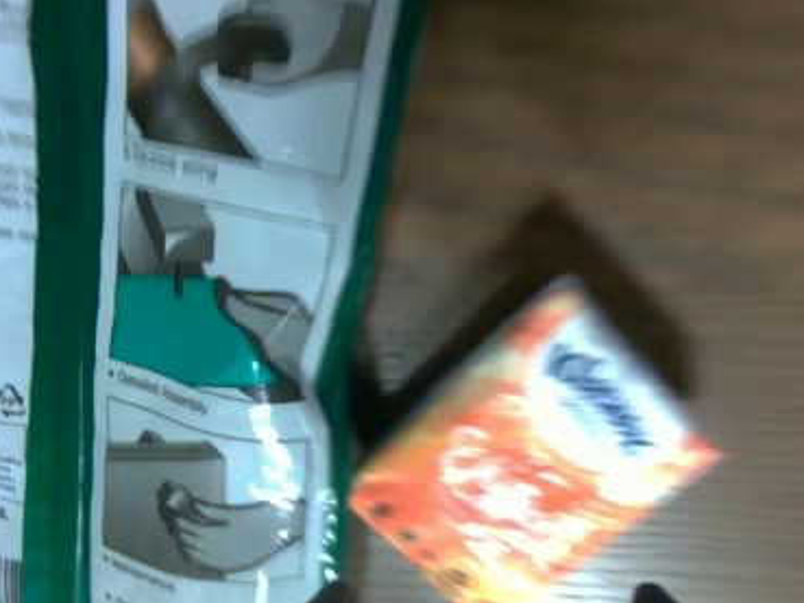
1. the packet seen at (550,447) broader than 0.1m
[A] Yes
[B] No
B
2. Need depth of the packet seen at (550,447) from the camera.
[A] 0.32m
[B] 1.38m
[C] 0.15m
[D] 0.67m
C
